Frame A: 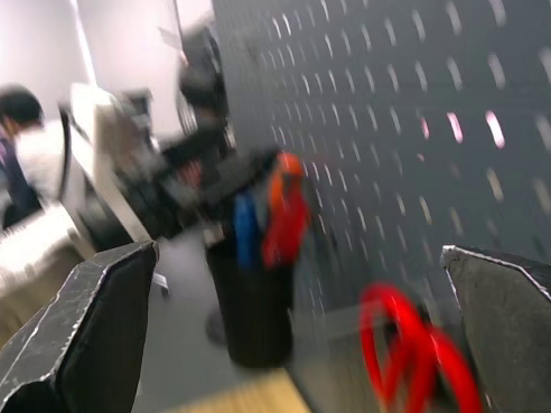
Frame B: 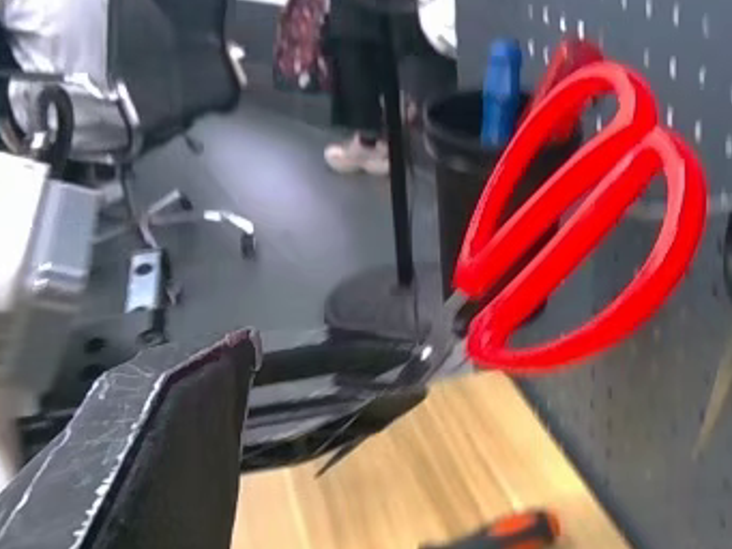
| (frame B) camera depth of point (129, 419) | 7.7 cm |
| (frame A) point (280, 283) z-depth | 35.1 cm |
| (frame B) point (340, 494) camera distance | 57.7 cm |
